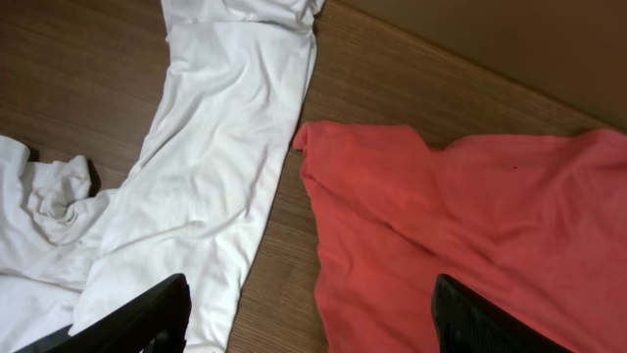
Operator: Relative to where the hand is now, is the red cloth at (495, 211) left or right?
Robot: right
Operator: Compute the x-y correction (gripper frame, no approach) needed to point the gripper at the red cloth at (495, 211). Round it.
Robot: right 7 in, down 4 in
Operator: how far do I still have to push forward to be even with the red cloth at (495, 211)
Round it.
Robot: 8 in
